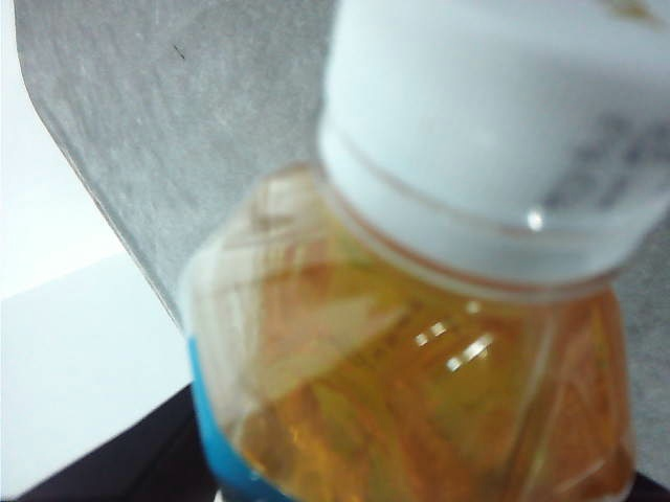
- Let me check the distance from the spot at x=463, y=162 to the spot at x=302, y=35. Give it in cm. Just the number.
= 11.9
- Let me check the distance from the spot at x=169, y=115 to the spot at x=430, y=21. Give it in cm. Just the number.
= 26.9
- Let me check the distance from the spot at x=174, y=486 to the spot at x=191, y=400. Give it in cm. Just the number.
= 1.7
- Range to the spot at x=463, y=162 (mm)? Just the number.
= 232
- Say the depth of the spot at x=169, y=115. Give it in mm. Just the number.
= 408
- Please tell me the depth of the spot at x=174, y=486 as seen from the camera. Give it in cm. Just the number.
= 8.2
